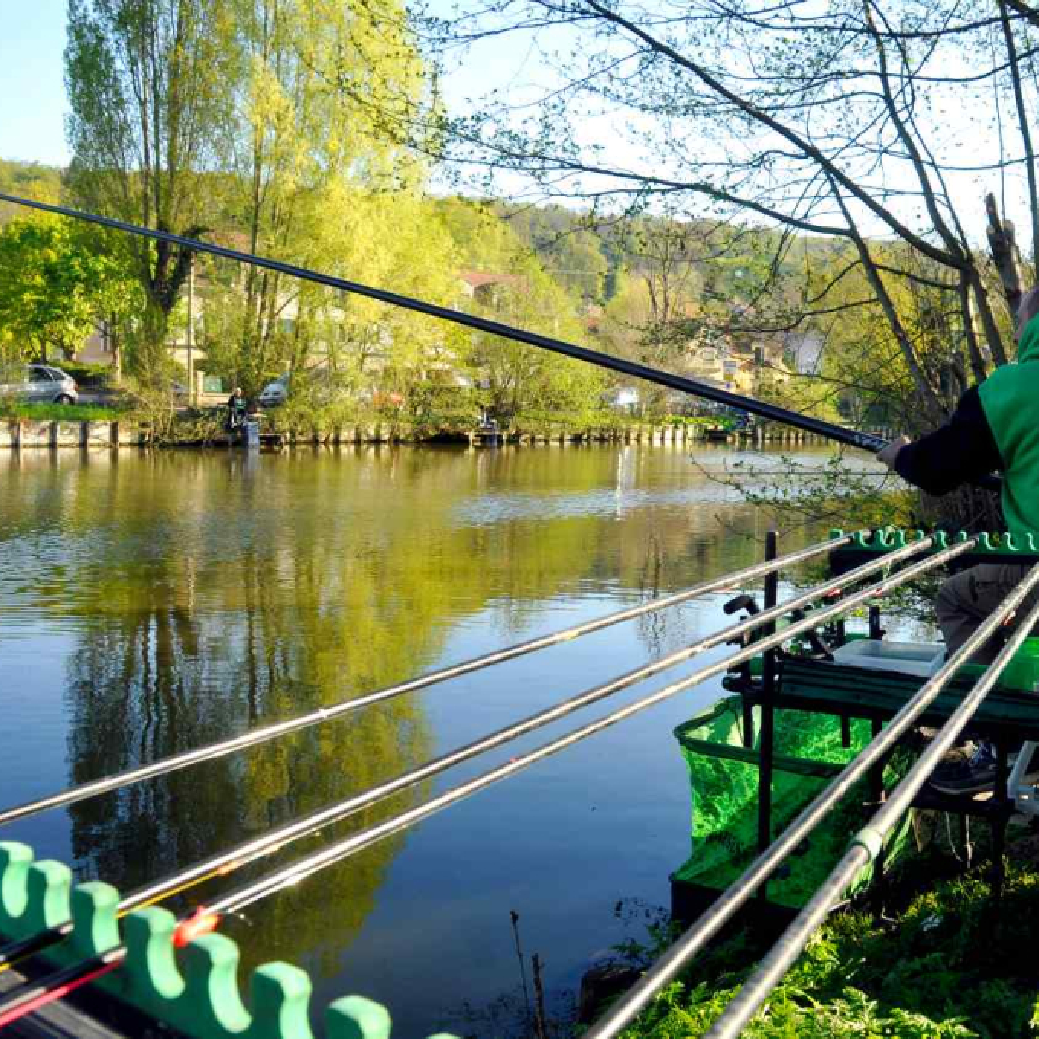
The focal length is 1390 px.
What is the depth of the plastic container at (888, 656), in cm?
477.0
